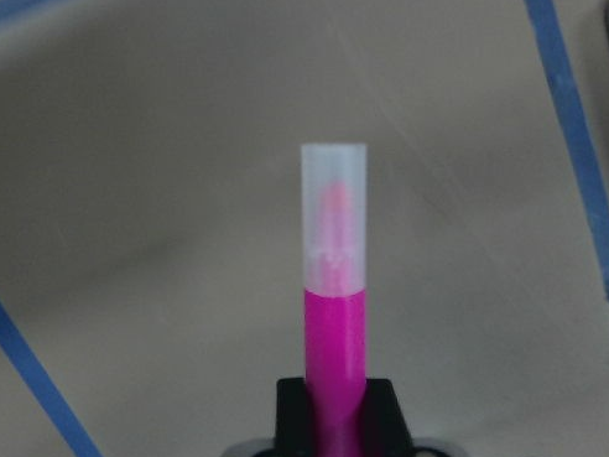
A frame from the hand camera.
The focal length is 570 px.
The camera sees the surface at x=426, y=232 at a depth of 23.4 centimeters.
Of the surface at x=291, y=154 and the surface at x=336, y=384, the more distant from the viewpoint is the surface at x=291, y=154.
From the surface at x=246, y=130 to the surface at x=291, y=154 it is 1.9 centimeters.
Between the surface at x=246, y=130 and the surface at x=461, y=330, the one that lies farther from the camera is the surface at x=461, y=330.
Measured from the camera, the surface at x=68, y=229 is 22.1 centimeters away.
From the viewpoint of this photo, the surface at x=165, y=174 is 21.8 centimeters away.
